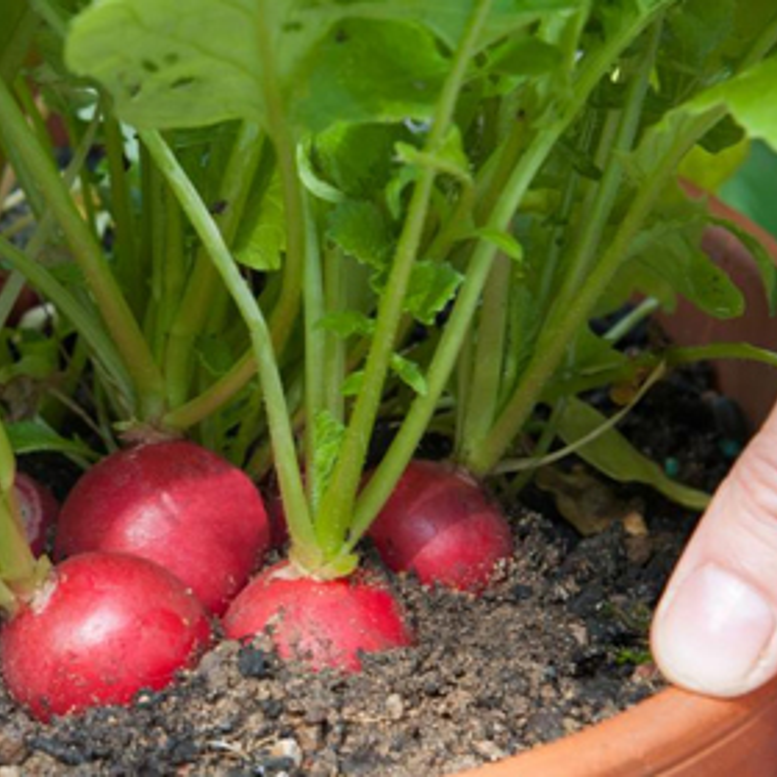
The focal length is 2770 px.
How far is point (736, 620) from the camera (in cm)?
35.2
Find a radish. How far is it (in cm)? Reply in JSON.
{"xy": [170, 517], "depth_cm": 39.5}
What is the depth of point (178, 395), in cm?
41.6
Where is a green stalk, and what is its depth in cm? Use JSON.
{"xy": [259, 348], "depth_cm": 37.1}
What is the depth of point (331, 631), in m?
0.379
